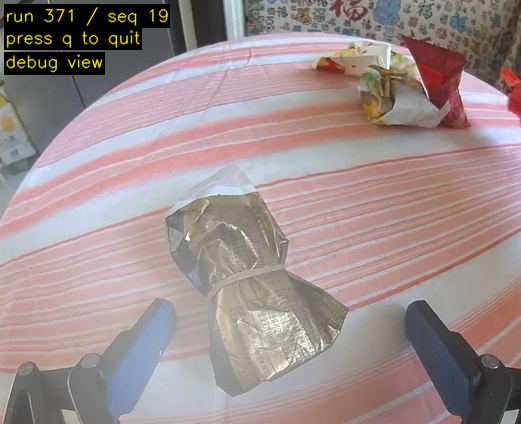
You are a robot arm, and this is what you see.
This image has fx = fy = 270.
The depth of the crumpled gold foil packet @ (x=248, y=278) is 90 mm.
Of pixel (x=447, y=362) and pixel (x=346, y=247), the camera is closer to pixel (x=447, y=362).
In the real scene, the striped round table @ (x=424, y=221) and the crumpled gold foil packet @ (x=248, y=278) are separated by 101 mm, point to point.
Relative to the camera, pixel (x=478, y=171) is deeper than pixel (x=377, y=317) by 51 mm.
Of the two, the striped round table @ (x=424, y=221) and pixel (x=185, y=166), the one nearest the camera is the striped round table @ (x=424, y=221).
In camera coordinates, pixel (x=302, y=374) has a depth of 87 mm.
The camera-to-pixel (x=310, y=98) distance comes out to 213 mm.
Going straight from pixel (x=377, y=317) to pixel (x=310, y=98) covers 181 mm.
